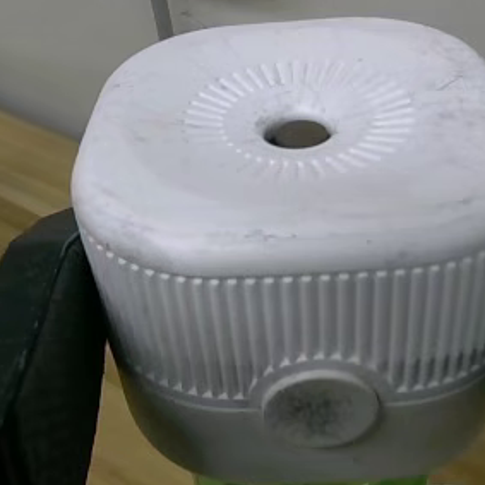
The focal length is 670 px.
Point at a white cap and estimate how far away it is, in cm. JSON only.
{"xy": [314, 300], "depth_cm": 6.7}
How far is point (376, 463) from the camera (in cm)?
8.0
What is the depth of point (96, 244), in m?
0.07
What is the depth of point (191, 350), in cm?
7.2
